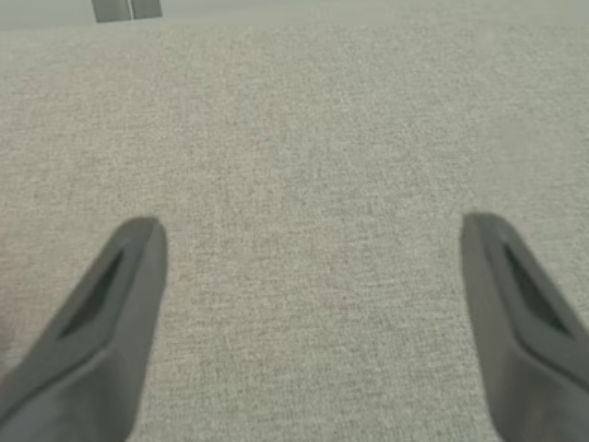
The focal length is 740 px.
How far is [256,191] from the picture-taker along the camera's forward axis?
0.31 metres

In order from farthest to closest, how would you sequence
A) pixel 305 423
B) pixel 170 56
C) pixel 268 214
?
pixel 170 56 → pixel 268 214 → pixel 305 423

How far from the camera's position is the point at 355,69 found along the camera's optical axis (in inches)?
15.44

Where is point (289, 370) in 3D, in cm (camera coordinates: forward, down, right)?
(24.1, 4.8, -0.2)

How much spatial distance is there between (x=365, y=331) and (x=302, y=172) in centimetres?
9.0

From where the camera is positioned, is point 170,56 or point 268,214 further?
point 170,56

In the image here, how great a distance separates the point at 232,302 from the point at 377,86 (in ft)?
0.54

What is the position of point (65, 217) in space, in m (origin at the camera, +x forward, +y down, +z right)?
(0.298, -0.002, -0.093)

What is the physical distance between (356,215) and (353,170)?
0.03 meters

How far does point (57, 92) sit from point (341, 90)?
0.487 feet

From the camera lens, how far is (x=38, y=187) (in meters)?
0.31

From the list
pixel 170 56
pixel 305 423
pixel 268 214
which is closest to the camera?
pixel 305 423

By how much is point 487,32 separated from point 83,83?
9.07 inches

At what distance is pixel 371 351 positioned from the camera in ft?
0.81

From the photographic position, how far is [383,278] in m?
0.27

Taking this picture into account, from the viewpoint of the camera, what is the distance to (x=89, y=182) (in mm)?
316

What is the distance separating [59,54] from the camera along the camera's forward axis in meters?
0.42

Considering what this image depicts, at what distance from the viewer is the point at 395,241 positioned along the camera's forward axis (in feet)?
0.93

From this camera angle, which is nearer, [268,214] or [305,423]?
[305,423]

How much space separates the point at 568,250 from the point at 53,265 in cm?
19.3

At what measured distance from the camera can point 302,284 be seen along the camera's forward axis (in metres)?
0.27

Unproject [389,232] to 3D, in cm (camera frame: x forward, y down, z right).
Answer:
(28.7, 0.4, 3.7)
